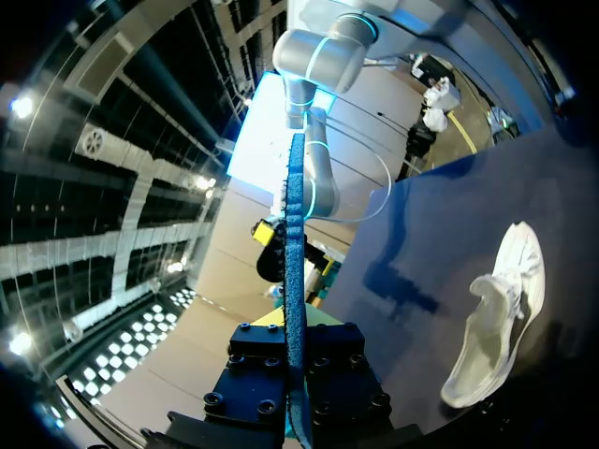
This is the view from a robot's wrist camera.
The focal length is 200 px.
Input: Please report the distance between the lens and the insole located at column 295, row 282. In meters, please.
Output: Approx. 0.07 meters
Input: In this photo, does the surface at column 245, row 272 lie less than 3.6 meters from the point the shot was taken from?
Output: Yes
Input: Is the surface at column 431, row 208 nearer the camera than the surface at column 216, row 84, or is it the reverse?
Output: The surface at column 431, row 208
